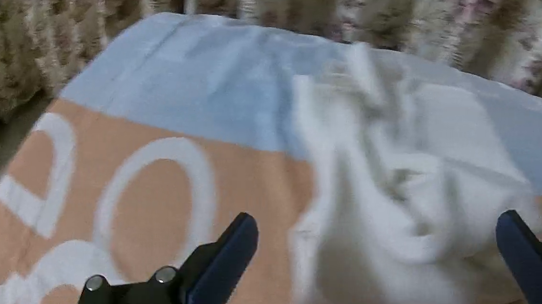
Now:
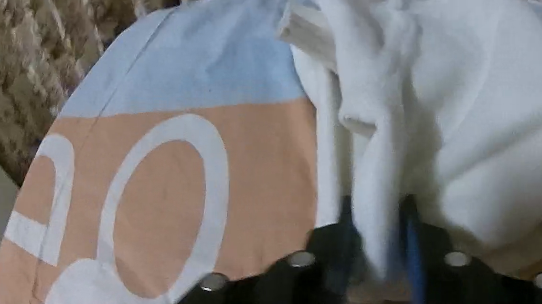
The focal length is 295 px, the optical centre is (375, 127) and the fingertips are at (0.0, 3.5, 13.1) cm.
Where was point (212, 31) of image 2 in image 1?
[213, 59]
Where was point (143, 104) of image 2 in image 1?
[145, 115]
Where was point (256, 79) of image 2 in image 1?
[246, 121]
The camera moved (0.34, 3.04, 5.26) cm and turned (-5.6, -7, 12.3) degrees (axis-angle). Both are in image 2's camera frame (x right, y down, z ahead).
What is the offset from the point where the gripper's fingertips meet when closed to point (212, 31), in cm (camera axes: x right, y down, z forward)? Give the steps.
In image 1: (213, 59)
Lens distortion: too large to triangulate
Depth by eye ≈ 26.9 cm
Right of the camera ≈ -17.5 cm
Down from the camera ≈ -10.3 cm
Offset = (right, down, depth) - fingertips = (-17.5, -10.3, 26.9) - (0.0, 3.5, 13.1) = (-17.5, -13.8, 13.8) cm
Between the fingers? no
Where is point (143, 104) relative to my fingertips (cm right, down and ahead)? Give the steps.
In image 1: (145, 115)
Lens distortion: large, but it mostly cancels out here
With the camera's turn undone = (145, 115) rotated by (5.6, 7, -12.3) degrees = (197, 130)
Parallax in x = 197 - 143 = 54 px
Pixels from centre = 197 - 375 = -178 px
Depth = (focal length · move right - pixels from centre · move ahead) / parallax = (295 · 0.34 - (-178) · 5.26) / 54 = (100.3 - (-936.28)) / 54 = 1036.58 / 54 = 19.2 cm
Right of the camera ≈ -19.7 cm
Down from the camera ≈ -2.0 cm
Offset = (right, down, depth) - fingertips = (-19.7, -2.0, 19.2) - (0.0, 3.5, 13.1) = (-19.7, -5.5, 6.1) cm
Between the fingers? no
